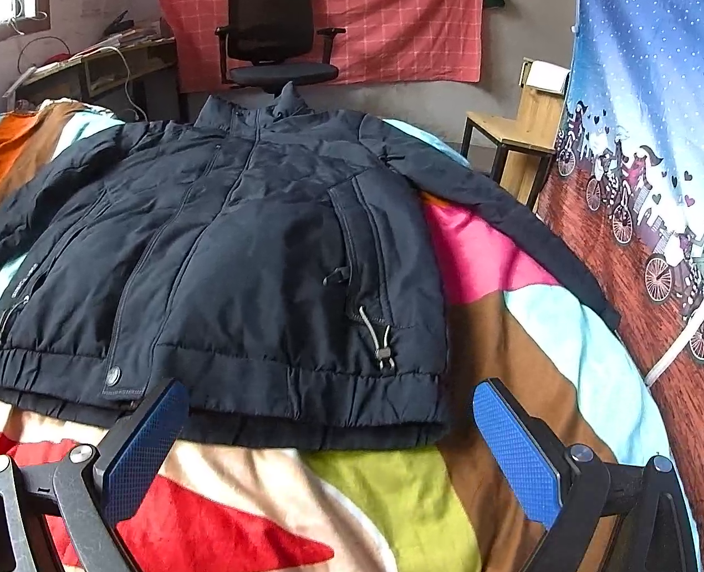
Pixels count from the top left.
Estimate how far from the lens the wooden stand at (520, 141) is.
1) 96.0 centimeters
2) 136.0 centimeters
1
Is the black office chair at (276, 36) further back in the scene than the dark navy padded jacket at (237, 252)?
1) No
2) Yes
2
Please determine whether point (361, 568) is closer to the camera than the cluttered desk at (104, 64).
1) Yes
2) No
1
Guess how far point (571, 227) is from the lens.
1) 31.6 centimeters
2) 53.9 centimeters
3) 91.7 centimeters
3
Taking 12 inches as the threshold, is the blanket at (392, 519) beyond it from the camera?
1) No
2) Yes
1
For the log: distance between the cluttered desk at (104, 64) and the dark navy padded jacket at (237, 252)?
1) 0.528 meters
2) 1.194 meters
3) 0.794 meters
2
